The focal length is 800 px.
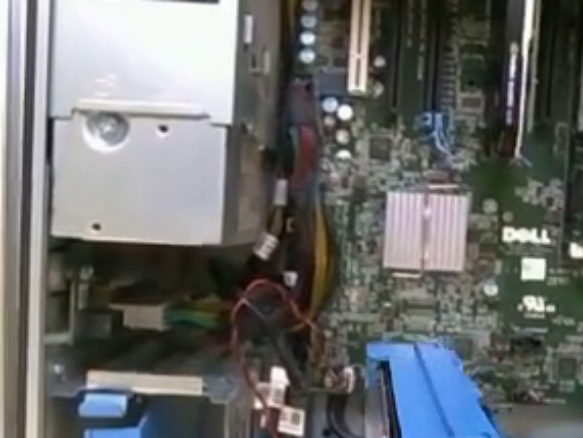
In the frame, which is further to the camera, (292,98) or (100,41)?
(292,98)

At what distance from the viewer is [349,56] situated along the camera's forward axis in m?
0.434

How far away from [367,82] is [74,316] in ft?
0.660

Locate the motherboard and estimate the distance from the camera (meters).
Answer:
[569, 196], 0.426 meters

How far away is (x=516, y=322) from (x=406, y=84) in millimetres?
144

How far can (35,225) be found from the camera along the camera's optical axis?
0.297 m

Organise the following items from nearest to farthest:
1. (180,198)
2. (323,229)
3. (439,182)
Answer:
(180,198)
(323,229)
(439,182)

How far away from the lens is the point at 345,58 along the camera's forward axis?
435mm

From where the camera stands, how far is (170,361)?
1.078 ft

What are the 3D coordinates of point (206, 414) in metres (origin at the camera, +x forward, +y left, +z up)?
(0.370, 0.039, -0.091)

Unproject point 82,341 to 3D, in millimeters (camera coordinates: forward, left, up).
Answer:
(323, 82, -49)

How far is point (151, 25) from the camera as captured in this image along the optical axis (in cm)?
29.7

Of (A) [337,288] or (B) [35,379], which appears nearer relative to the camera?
(B) [35,379]

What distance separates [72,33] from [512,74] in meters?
0.189

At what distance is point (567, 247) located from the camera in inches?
16.76

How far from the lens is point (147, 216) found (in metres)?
0.299

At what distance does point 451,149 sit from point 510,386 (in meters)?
0.135

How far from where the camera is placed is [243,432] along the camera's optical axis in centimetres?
36.2
